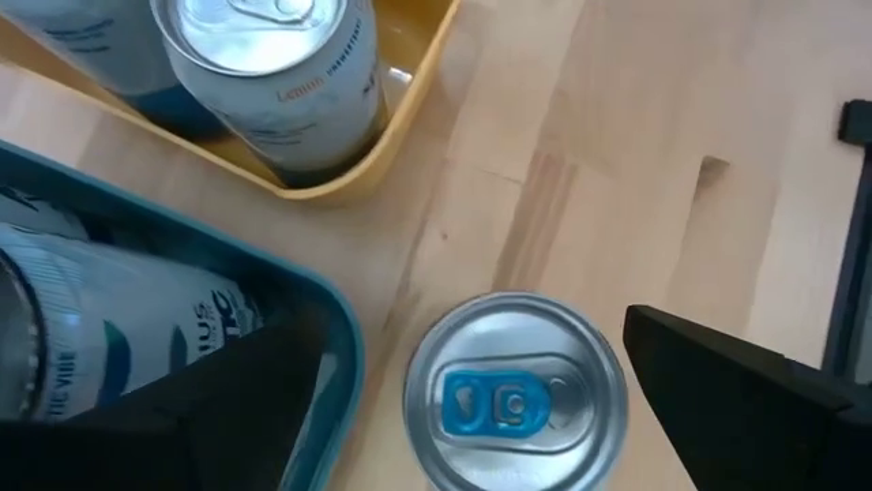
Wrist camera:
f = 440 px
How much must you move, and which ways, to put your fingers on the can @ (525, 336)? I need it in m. right: 0.011 m, down: 0.001 m, back: 0.002 m
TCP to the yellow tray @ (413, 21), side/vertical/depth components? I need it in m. left: 0.026 m, up: 0.093 m, forward: 0.185 m
